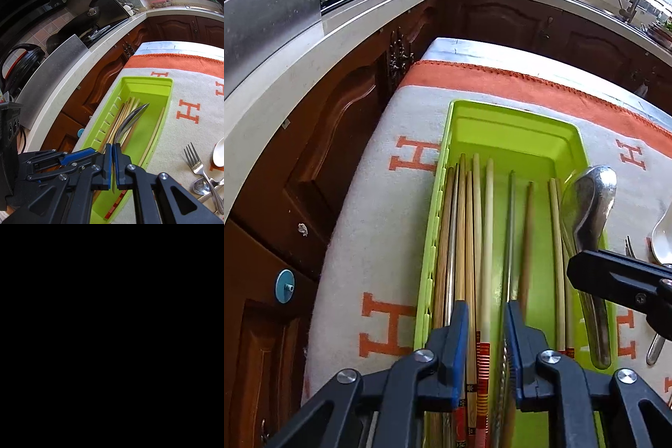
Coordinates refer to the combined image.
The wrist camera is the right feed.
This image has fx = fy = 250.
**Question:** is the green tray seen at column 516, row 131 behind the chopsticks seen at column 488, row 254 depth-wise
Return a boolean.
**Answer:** true

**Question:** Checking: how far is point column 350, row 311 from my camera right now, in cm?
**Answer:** 15.7

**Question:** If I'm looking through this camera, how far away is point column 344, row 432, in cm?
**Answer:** 4.5

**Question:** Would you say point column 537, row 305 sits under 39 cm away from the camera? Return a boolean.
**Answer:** true

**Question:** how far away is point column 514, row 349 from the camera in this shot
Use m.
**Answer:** 0.079

